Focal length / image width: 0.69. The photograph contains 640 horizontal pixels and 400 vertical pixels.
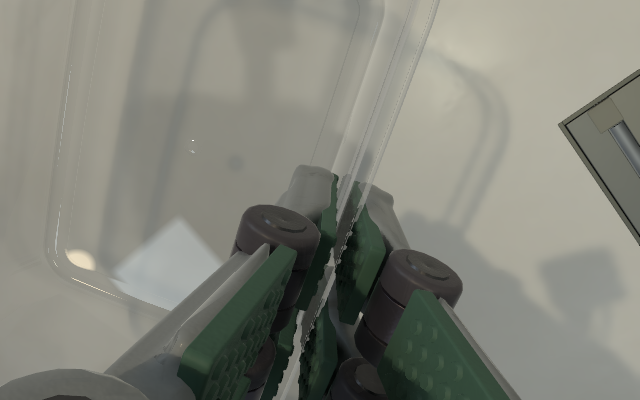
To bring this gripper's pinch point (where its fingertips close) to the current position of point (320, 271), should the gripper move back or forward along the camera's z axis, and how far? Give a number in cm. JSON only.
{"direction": "back", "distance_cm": 3.3}

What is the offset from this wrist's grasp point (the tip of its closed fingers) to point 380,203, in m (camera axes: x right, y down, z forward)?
(0.017, -0.020, -0.008)

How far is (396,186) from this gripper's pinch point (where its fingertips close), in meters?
0.109

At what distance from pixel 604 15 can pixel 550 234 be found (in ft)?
0.336

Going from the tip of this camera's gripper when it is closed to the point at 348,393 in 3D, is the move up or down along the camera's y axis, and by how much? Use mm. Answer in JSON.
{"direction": "down", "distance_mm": 20}

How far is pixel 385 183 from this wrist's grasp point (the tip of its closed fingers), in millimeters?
107

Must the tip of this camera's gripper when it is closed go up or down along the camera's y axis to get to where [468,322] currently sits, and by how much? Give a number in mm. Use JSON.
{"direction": "down", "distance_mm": 47}

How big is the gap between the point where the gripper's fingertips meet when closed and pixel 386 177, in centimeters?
10.7

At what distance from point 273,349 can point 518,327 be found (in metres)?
0.190

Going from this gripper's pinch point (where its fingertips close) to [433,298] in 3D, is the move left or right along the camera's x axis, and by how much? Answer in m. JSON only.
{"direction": "right", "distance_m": 0.021}

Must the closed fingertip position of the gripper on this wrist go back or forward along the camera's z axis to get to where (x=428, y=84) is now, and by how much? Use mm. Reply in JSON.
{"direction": "forward", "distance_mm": 81}

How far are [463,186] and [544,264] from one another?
0.198 ft

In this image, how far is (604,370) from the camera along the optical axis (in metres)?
0.245

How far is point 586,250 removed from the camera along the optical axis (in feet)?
0.738

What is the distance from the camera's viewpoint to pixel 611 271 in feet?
0.745

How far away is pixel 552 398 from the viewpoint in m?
0.254

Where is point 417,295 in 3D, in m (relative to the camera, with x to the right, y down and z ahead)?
(0.018, 0.017, 0.080)

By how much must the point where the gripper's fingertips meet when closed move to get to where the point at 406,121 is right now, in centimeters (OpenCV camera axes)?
(4.2, -5.9, 8.7)

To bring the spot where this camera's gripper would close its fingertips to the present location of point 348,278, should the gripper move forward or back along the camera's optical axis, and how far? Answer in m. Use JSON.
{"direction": "back", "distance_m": 0.026}

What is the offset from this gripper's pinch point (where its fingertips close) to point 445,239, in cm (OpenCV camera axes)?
(6.6, 0.0, 10.4)
